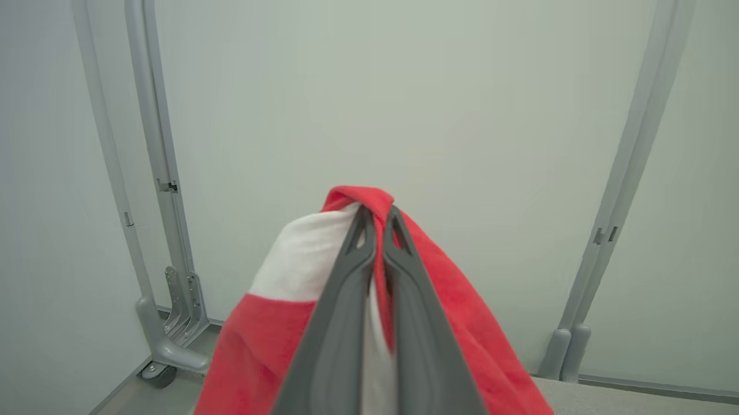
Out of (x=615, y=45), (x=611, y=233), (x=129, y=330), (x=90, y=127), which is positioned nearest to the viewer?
(x=615, y=45)

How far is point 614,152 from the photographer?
0.494 meters

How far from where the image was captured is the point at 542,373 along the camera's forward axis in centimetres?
65.7

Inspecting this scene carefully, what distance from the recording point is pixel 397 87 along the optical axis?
1.704 feet

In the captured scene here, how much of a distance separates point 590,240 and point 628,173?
14.4cm

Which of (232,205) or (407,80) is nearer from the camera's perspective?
(407,80)

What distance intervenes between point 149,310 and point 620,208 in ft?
3.376

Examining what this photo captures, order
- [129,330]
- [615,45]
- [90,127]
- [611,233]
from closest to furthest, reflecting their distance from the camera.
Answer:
[615,45]
[90,127]
[611,233]
[129,330]

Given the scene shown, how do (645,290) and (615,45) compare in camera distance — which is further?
(645,290)

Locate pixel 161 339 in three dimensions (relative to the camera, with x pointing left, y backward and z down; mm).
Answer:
(502, -660, 342)

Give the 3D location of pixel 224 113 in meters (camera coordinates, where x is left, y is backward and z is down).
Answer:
(0.306, -0.591, -0.181)

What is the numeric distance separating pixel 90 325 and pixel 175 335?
0.785ft

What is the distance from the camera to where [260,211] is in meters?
0.656

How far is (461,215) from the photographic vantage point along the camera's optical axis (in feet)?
1.898

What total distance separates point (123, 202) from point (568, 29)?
89.2cm

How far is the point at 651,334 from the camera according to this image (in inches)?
23.94

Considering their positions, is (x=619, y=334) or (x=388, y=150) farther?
(x=619, y=334)

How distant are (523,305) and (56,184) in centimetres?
93.0

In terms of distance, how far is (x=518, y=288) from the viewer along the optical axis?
24.02 inches

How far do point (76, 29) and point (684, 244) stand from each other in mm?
1202

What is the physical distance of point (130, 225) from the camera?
586 mm

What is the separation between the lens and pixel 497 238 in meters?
0.581

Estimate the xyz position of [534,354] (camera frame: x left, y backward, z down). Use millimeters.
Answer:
(-395, -659, 374)
